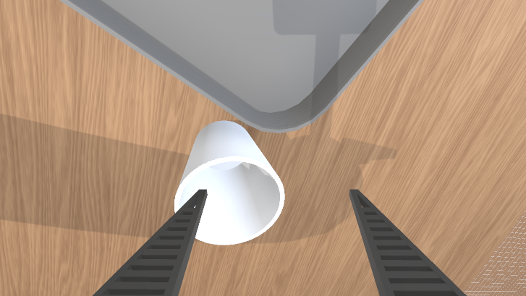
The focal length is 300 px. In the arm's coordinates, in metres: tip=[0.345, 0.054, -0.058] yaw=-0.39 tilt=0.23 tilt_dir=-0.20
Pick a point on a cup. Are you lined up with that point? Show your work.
Cup: pixel (231, 185)
Where the gripper would land: (272, 176)
Gap right in the picture ≈ -0.025 m
Gap up in the picture ≈ -0.034 m
Picture right, in the arm's axes = (cos(yaw), sin(yaw)) = (cos(-0.39), sin(-0.39)) = (0.925, -0.380)
Picture up, in the arm's axes = (-sin(yaw), cos(yaw)) = (0.380, 0.925)
Move = gap right × picture right + gap up × picture up = -0.025 × (0.925, -0.380) + (-0.034) × (0.380, 0.925) = (-0.036, -0.022) m
New position = tip + move = (0.345, 0.054) + (-0.036, -0.022) = (0.309, 0.032) m
Distance to move = √((-0.036)² + (-0.022)²) = 0.042 m
Lined up (within 0.02 m)? 0.042 ≥ 0.02, so no
